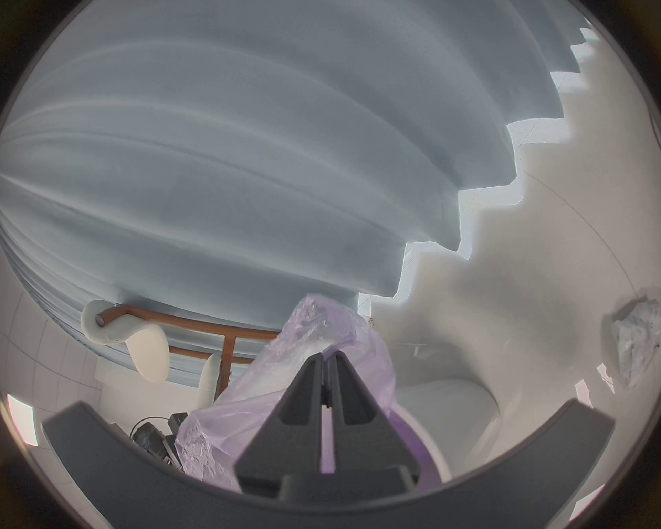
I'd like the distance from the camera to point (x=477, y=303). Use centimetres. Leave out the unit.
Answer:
27.3
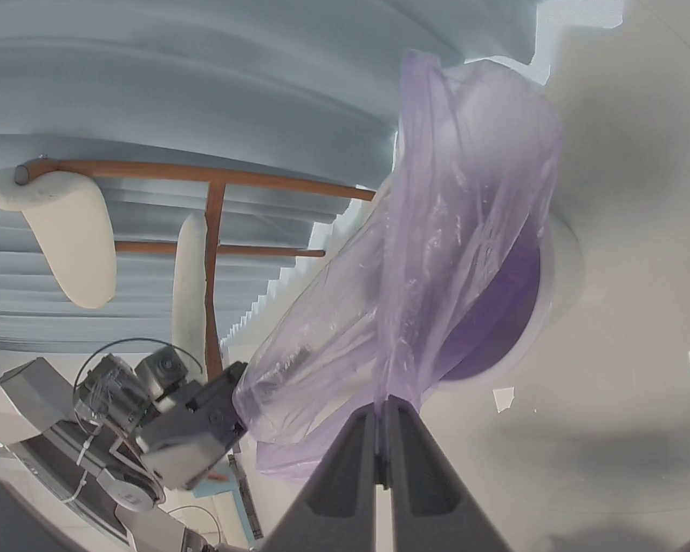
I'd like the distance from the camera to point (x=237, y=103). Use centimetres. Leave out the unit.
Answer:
41.2
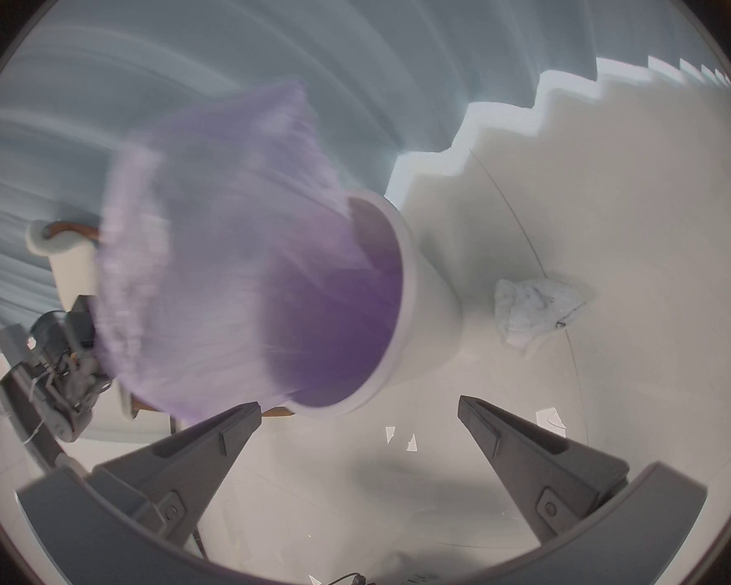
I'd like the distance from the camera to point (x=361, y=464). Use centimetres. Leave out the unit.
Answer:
36.3
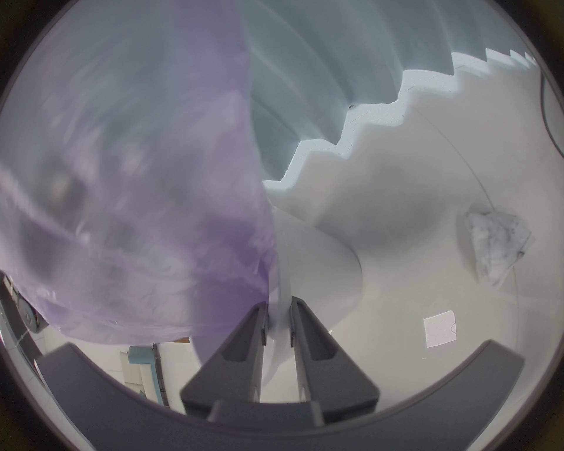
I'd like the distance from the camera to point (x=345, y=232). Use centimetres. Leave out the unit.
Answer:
30.0
